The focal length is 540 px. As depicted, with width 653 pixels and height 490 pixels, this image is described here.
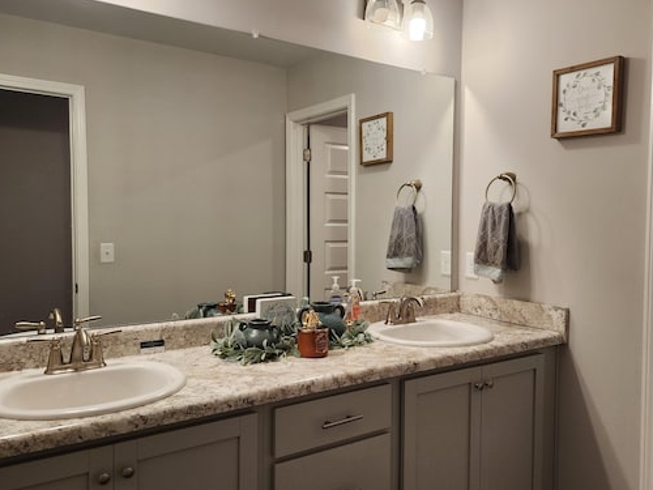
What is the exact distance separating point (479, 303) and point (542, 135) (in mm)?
799

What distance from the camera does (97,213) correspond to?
1734 mm

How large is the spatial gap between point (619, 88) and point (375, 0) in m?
0.99

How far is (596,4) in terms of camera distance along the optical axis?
2.01 metres

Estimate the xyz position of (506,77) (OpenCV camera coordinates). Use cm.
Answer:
(79, -74, 235)

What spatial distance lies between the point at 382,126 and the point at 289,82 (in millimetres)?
509

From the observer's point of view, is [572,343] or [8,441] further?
[572,343]

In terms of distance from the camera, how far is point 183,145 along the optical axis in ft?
6.23

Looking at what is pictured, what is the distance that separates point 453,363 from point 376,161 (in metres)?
1.00

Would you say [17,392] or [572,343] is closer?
[17,392]

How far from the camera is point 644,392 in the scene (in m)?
1.91

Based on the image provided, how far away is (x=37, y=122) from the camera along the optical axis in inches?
64.9

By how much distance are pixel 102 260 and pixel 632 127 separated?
6.22 ft

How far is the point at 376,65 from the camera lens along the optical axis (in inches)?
91.5

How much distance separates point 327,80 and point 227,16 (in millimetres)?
466

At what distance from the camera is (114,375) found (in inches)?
62.2

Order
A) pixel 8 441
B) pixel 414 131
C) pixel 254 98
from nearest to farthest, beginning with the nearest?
pixel 8 441, pixel 254 98, pixel 414 131

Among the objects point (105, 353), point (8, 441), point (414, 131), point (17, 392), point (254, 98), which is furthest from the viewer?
point (414, 131)

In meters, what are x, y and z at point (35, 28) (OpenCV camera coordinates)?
(-0.85, -0.64, 1.60)

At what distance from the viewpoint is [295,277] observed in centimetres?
221

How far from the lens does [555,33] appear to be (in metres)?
2.15

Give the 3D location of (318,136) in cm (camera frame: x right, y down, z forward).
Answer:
(-3, -46, 226)
